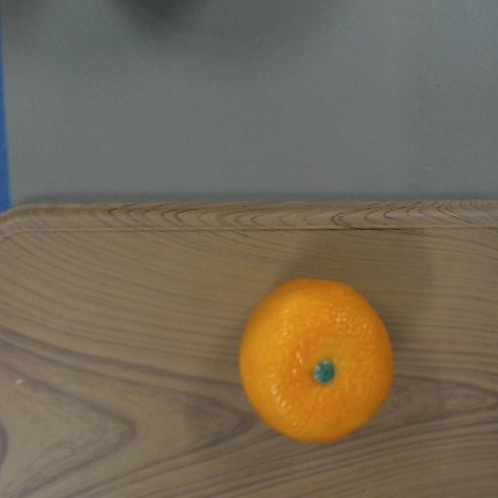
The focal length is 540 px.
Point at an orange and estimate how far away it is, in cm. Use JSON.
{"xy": [317, 358], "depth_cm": 22.6}
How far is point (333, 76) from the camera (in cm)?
29.2
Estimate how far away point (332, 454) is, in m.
0.281
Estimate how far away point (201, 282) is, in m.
0.278
